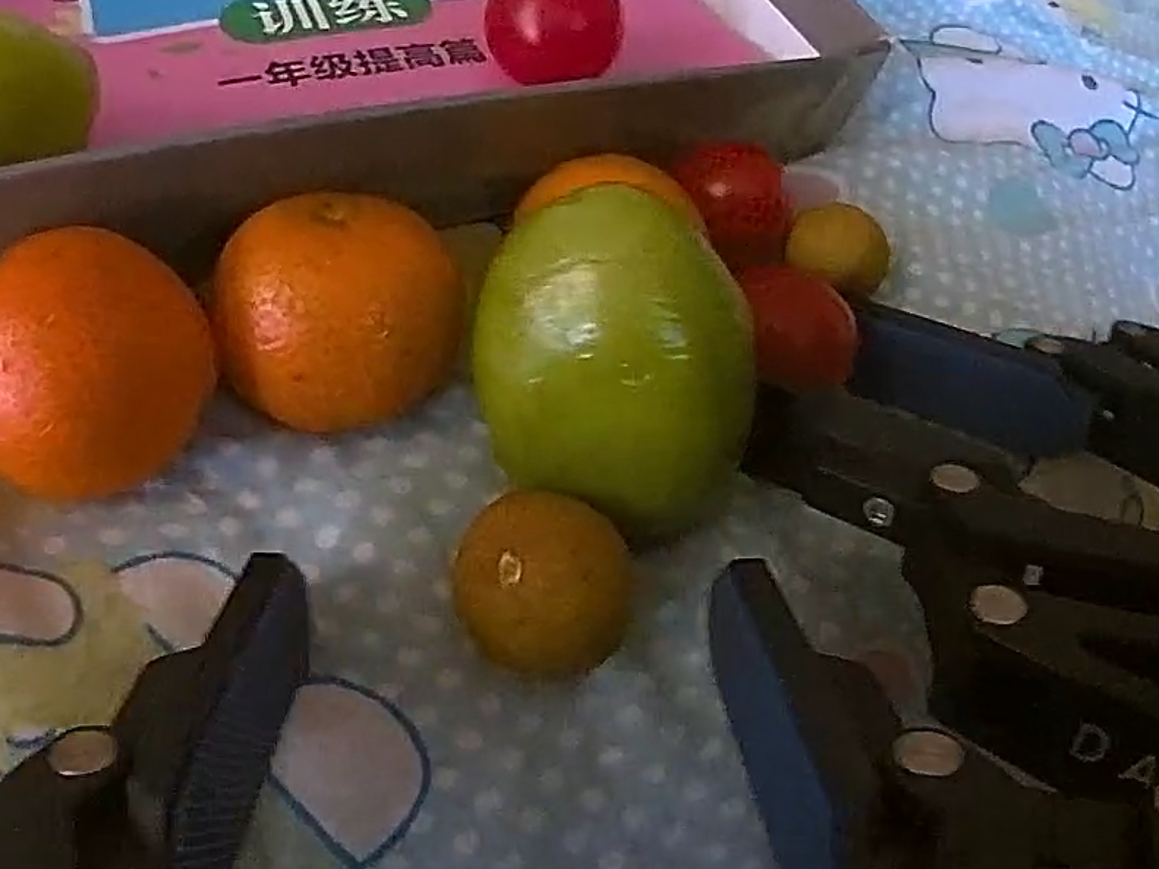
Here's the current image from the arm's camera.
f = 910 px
Prompt: Suppose the small dull orange @ x=541, y=583 were placed in the red tomato @ x=553, y=16's spot. Would it appear smaller in the camera image than it does now?
A) no
B) yes
Response: B)

Prompt: If the true camera distance of the red tomato @ x=553, y=16 were mistakenly recorded as the distance of the big green fruit @ x=611, y=353, would the recorded value for the big green fruit @ x=611, y=353 be too high or too low?
A) too low
B) too high
Response: B)

